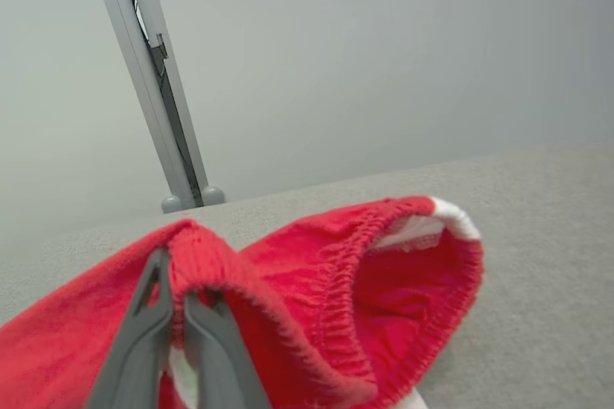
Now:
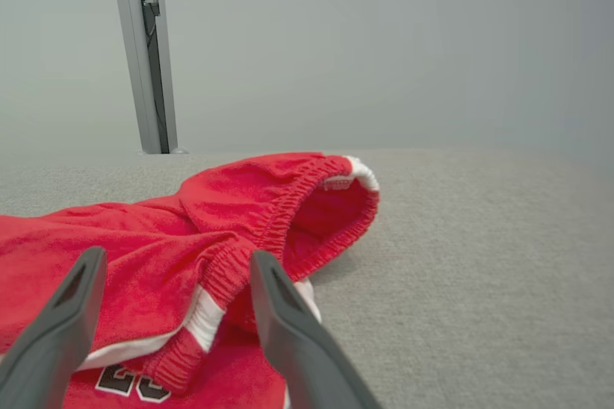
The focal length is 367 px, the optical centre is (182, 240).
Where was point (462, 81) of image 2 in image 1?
[518, 57]
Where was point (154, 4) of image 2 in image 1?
[161, 46]
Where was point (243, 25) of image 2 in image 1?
[255, 47]
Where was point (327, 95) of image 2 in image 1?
[362, 101]
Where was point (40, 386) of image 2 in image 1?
on the gripper
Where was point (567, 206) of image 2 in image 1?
out of view
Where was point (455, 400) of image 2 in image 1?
out of view
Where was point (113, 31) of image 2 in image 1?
[120, 82]
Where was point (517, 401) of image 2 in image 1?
out of view
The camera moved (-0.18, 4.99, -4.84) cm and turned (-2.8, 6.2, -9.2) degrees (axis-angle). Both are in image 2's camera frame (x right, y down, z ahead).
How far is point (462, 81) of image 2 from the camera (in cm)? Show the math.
In image 1: (518, 57)
Lens distortion: too large to triangulate
Estimated depth ≈ 57.9 cm
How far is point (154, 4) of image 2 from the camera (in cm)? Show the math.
In image 1: (161, 46)
Lens distortion: small
Corrected for the turn = (161, 46) rotated by (2.8, -6.2, 9.2) degrees = (154, 17)
Shift in y = 17 − 4 = 13 px
Pixels from centre = 17 − 240 = -223 px
Depth = (focal length × move down − pixels from centre × move ahead) / shift = (367 × 4.99 − (-223) × (-4.84)) / 13 = (1831.33 − 1079.32) / 13 = 752.01 / 13 = 57.8 cm
